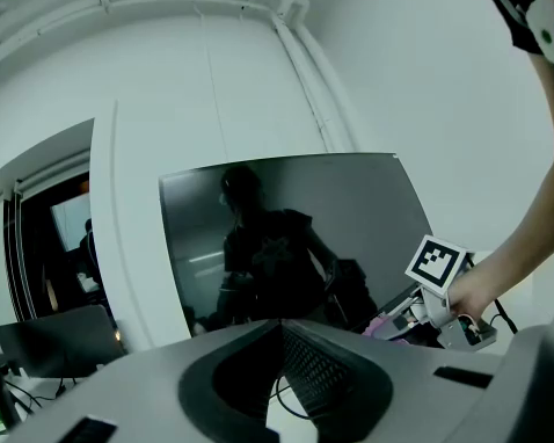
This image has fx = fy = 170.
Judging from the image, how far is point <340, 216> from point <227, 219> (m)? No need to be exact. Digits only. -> 0.21
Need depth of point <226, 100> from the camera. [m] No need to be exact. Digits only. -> 0.76
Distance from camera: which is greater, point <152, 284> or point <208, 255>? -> point <152, 284>
